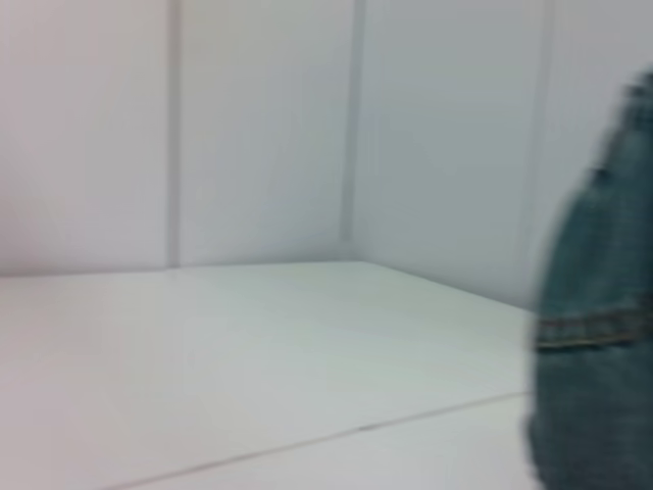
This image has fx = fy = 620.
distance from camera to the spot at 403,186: 111.7 centimetres
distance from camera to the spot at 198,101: 97.0 centimetres
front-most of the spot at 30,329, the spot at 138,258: The spot at 30,329
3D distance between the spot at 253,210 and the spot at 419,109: 33.7 centimetres
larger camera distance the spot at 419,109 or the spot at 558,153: The spot at 419,109
